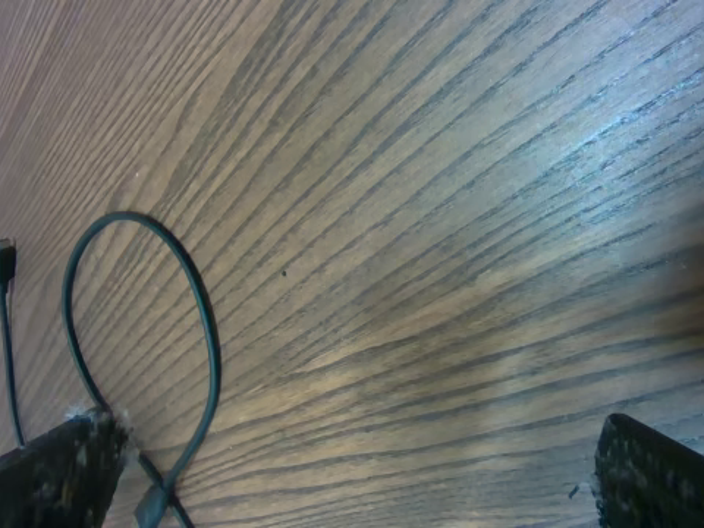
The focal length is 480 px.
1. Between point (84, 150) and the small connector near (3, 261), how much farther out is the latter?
2.5in
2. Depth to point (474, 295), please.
5.5in
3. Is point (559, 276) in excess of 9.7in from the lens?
no
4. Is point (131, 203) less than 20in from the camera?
yes
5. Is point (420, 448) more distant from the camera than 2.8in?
yes
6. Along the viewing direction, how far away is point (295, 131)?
6.7in
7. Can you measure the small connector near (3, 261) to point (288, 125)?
10.0in
